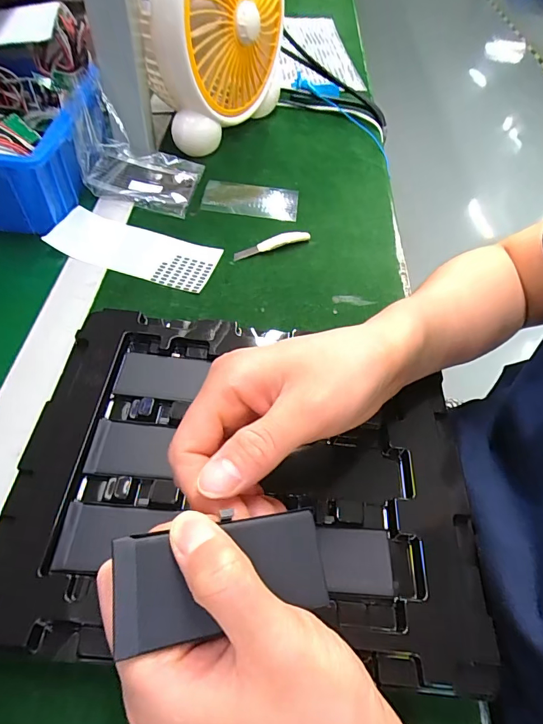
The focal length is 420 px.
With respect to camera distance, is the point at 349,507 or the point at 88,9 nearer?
the point at 349,507

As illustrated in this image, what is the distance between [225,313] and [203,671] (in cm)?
29.0

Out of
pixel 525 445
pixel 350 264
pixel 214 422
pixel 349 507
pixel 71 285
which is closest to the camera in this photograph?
pixel 214 422

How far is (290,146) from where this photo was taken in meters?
0.557

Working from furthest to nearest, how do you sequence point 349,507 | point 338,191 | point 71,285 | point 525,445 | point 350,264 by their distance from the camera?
point 338,191 > point 350,264 > point 71,285 > point 349,507 > point 525,445

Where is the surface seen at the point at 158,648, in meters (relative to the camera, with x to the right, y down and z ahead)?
(-0.038, 0.096, 0.141)

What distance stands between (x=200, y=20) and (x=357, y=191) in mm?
240

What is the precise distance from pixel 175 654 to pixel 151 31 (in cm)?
51.7

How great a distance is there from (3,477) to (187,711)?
0.219 m

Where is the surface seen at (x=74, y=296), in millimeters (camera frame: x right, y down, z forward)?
(-179, -59, 381)

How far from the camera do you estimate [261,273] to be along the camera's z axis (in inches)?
16.43

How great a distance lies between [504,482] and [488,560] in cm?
5.8

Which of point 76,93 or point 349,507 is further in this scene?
point 76,93

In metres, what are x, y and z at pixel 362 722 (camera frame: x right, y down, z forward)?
(0.030, 0.118, 0.138)

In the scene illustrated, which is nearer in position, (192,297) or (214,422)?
(214,422)

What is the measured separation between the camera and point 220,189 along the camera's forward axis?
50.7 cm

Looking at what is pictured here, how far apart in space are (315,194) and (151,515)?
0.406m

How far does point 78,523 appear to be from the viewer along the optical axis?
24.1 centimetres

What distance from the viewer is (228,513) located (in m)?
0.165

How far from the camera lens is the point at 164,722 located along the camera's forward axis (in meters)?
0.134

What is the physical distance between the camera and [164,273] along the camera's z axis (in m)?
0.409

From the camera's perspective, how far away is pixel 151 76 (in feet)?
1.539

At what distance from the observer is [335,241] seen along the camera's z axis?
0.458 meters
